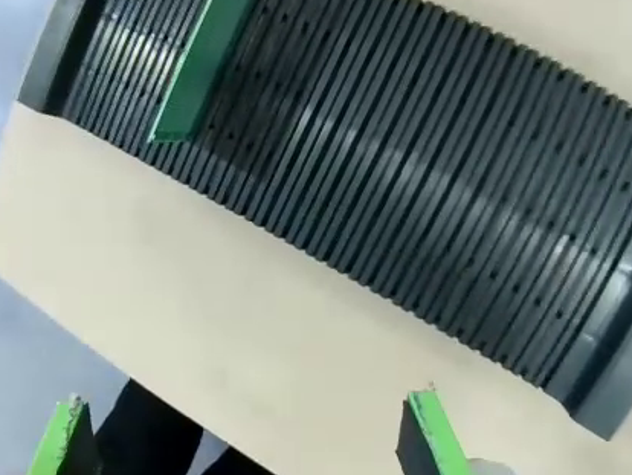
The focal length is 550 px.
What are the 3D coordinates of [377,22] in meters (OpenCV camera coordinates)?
(0.041, -0.133, 0.327)

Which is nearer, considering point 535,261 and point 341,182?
point 535,261

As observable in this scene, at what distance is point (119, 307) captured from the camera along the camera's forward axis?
1.361ft

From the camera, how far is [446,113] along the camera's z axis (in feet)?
1.042

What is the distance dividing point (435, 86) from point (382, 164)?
2.26 inches

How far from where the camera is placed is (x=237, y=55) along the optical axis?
0.355 m

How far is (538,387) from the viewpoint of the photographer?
313mm

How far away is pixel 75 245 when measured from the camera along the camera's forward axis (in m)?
0.424

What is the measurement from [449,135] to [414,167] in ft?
0.094

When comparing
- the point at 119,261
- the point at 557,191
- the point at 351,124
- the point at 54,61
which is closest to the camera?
the point at 557,191

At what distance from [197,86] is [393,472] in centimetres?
28.9

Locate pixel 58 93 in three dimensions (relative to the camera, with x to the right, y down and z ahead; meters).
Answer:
(-0.194, -0.112, 0.382)

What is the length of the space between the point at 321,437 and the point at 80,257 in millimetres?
239

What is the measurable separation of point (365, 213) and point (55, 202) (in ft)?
0.865

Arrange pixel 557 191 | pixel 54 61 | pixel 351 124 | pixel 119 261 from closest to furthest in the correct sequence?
1. pixel 557 191
2. pixel 351 124
3. pixel 54 61
4. pixel 119 261

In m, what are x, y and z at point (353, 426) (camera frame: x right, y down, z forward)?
(0.027, 0.129, 0.364)

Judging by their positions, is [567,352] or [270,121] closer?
[567,352]

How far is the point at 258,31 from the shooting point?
13.73 inches

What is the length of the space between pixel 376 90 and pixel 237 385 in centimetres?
22.6

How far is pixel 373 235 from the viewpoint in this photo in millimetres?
336

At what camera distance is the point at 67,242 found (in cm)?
42.5

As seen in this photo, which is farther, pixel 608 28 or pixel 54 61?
pixel 54 61

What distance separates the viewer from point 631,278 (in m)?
0.289
